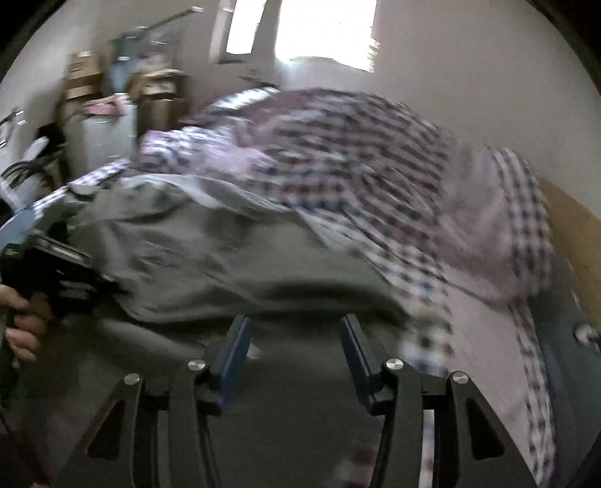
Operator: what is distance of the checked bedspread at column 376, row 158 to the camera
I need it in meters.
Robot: About 0.613 m
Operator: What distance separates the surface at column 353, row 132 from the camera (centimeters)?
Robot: About 63.2 cm
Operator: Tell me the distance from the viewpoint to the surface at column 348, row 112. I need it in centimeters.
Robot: About 61.8 cm
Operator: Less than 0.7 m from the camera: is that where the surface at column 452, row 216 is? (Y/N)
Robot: Y
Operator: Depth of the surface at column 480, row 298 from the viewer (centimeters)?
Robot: About 40.0 cm
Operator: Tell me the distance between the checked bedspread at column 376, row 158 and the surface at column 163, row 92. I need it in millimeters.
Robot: About 1382 mm
